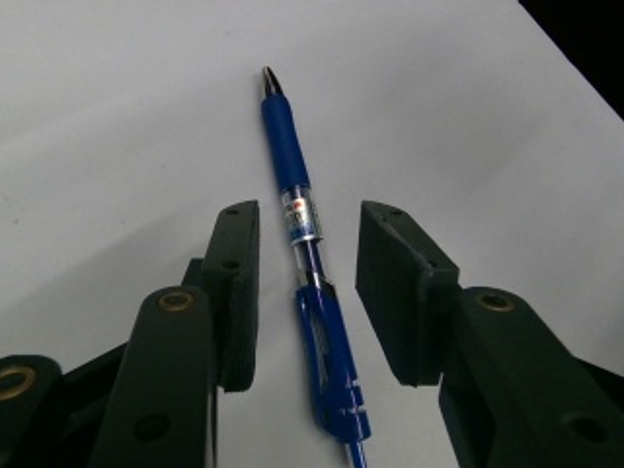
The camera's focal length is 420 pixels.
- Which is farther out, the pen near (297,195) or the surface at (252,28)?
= surface at (252,28)
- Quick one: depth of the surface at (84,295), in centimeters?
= 12.1
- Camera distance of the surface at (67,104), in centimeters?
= 13.7
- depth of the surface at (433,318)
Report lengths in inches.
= 3.1
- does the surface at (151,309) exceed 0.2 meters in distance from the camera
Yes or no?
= No
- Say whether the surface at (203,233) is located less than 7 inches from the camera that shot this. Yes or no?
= Yes
